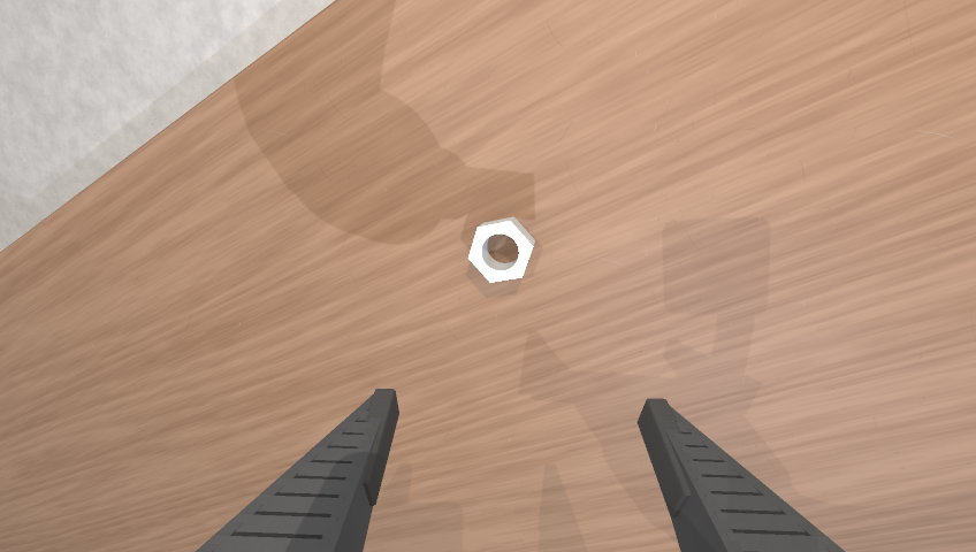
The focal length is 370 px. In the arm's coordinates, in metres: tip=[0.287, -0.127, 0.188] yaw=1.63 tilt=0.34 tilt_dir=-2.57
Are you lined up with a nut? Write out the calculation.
Nut: at (494, 266)
Going straight down, the gripper lands at: (540, 284)
Gap right in the picture ~ -0.026 m
Gap up in the picture ~ 0.013 m
Picture right, in the arm's axes = (cos(yaw), sin(yaw)) = (cos(1.63), sin(1.63)) = (-0.059, 0.998)
Picture up, in the arm's axes = (-sin(yaw), cos(yaw)) = (-0.998, -0.059)
Move = gap right * picture right + gap up * picture up = -0.026 * (-0.059, 0.998) + 0.013 * (-0.998, -0.059) = (-0.011, -0.027) m
New position = tip + move = (0.287, -0.127) + (-0.011, -0.027) = (0.276, -0.154) m
Distance to move = sqrt((-0.011)**2 + (-0.027)**2) = 0.029 m
Lined up (within 0.02 m)? 0.029 >= 0.02, so no
